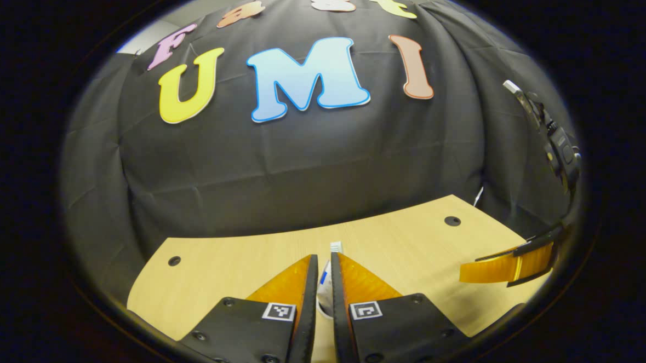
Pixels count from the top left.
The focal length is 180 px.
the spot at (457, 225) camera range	426 millimetres
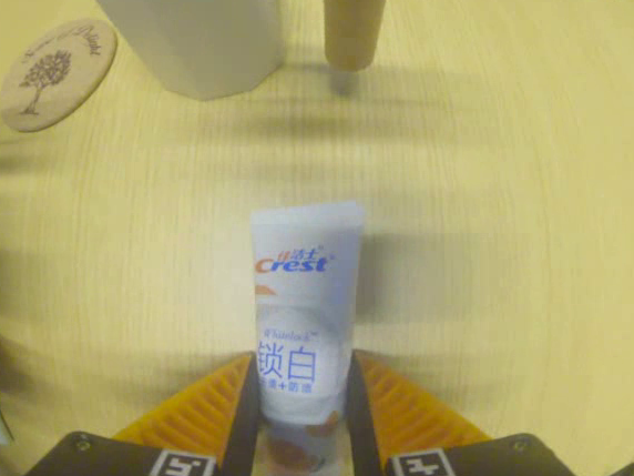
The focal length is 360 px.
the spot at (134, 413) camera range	135 millimetres
